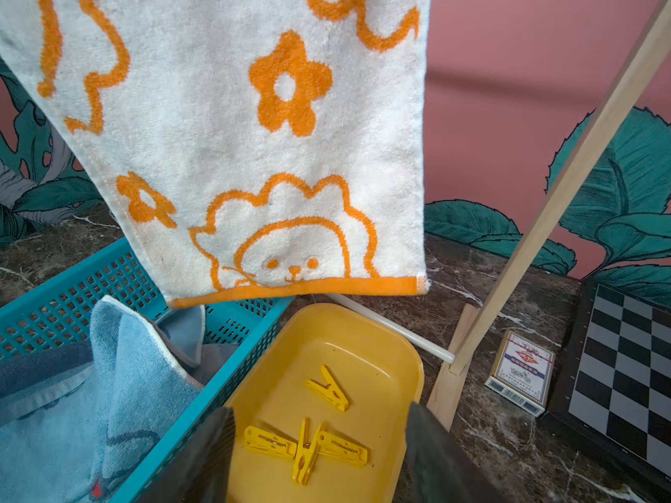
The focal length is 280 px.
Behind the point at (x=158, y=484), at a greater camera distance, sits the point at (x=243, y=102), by 13.1 cm.
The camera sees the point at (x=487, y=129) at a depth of 51.9 cm.
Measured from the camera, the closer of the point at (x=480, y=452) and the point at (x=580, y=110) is the point at (x=480, y=452).
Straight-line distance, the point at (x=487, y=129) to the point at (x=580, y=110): 12.1 cm.
